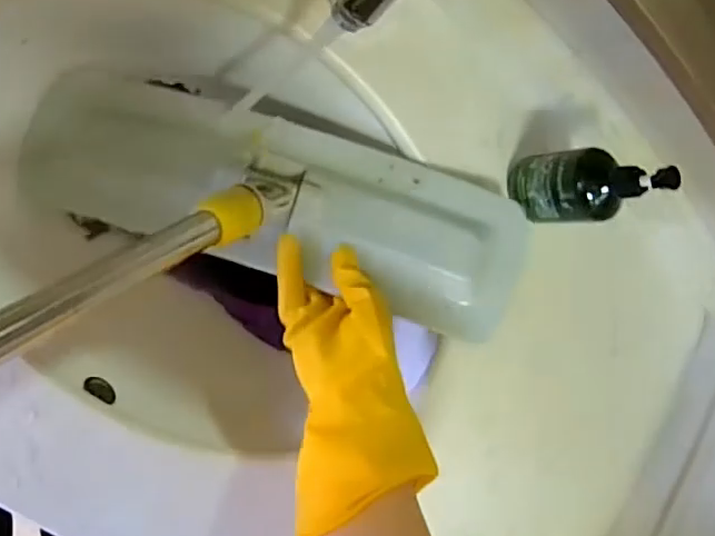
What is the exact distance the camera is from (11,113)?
0.52 meters

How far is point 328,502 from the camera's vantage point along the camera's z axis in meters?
0.44

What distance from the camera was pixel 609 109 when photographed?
621 mm

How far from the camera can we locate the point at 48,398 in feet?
1.48

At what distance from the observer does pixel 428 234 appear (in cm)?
56.4

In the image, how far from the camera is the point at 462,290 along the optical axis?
56.6cm

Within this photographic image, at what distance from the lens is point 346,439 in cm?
46.0

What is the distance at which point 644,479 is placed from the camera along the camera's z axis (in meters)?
0.73
